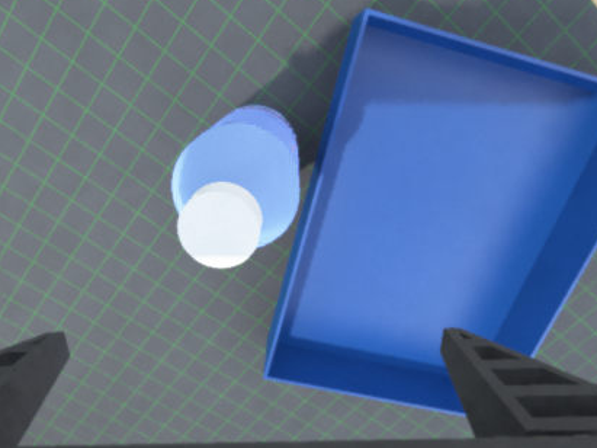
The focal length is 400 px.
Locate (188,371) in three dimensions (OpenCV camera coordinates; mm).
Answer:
(-102, 137, 373)

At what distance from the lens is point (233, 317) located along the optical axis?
35.2cm

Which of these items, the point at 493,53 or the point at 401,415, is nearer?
the point at 493,53

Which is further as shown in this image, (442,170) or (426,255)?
(426,255)

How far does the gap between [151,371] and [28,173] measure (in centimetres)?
19.8

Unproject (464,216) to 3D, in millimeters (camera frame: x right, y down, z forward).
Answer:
(130, -6, 318)

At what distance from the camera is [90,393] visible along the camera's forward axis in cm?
38.1

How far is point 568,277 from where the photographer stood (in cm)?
29.4

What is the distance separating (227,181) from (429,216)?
0.669ft

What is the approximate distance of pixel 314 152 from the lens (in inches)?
11.87

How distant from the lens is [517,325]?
33.5 centimetres

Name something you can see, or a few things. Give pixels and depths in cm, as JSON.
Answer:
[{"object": "tray", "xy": [448, 208], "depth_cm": 31.5}, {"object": "bottle", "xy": [246, 165], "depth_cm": 17.0}]

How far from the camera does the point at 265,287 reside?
34.2cm

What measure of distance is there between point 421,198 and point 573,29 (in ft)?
0.482

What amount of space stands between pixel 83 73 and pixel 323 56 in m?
0.164

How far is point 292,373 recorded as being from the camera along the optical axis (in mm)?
327

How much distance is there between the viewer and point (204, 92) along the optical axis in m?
0.286

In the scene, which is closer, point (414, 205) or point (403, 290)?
point (414, 205)
